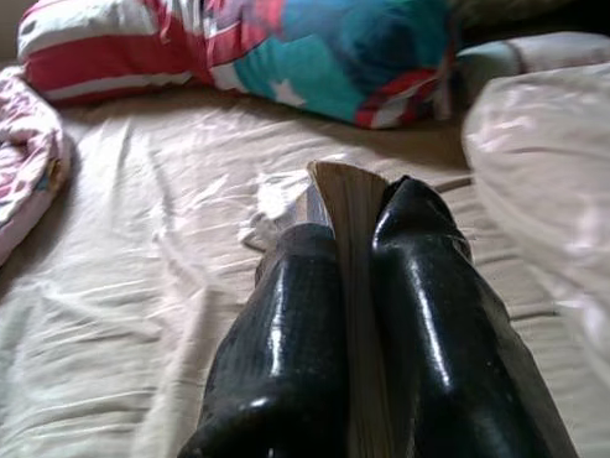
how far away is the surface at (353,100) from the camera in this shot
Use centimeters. 69.5 centimeters
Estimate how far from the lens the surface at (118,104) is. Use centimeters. 97.4 centimeters
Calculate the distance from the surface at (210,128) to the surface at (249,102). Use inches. 3.5 inches
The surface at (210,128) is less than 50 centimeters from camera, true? no
